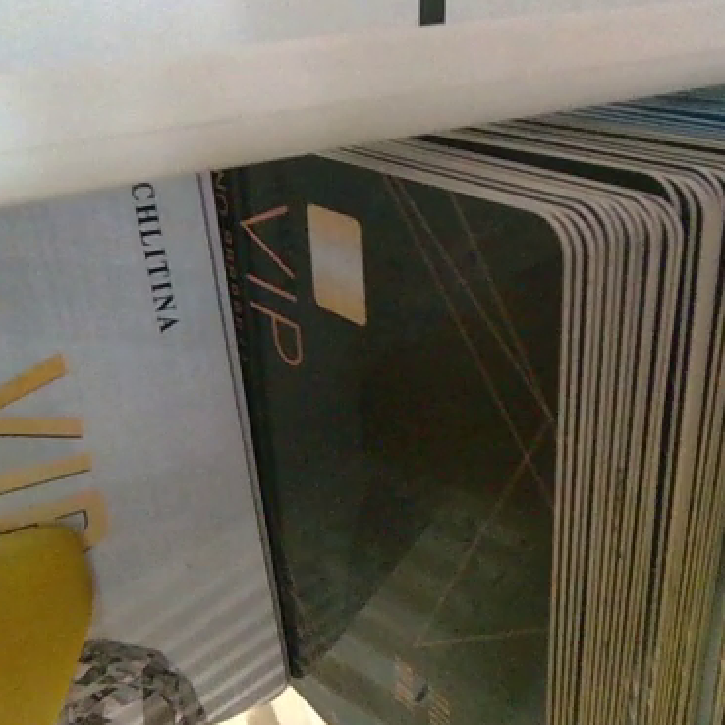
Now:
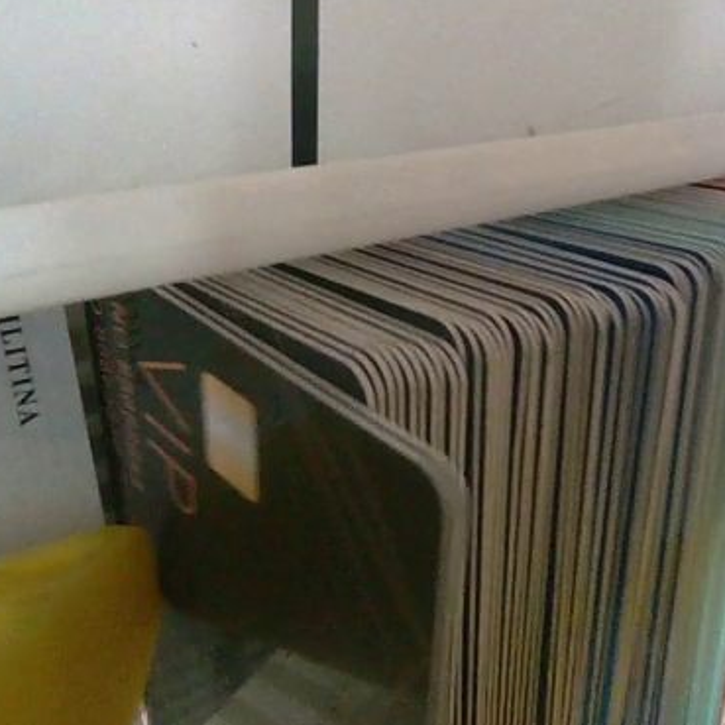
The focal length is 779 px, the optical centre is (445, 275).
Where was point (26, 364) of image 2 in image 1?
[165, 268]
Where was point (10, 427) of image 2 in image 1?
[151, 332]
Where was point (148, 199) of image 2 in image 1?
[346, 45]
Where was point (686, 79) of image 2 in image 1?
out of view
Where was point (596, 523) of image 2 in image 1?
out of view
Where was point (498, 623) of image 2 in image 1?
[689, 506]
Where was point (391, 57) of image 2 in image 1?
out of view
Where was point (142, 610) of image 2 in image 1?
on the gripper
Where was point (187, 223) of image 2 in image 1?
[383, 73]
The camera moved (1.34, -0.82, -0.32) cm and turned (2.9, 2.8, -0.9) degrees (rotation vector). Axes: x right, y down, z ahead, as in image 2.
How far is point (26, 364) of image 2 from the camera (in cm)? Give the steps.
In image 1: (165, 268)
Lens distortion: small
Corrected for the turn = (165, 268) rotated by (-2.9, -2.8, 0.9) degrees = (121, 303)
Disparity in x = 121 - 26 = 95 px
Pixels from centre = 121 - 445 = -324 px
Depth = (focal length * move right - pixels from centre * move ahead) / disparity = (779 * 1.34 - (-324) * (-0.32)) / 95 = (1043.86 - 103.68) / 95 = 940.18 / 95 = 9.9 cm
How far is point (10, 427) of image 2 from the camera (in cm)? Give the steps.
In image 1: (151, 332)
Lens distortion: small
Corrected for the turn = (151, 332) rotated by (-2.9, -2.8, 0.9) degrees = (104, 368)
Disparity in x = 104 - 10 = 94 px
Pixels from centre = 104 - 445 = -341 px
Depth = (focal length * move right - pixels from centre * move ahead) / disparity = (779 * 1.34 - (-341) * (-0.32)) / 94 = (1043.86 - 109.12) / 94 = 934.74 / 94 = 9.9 cm
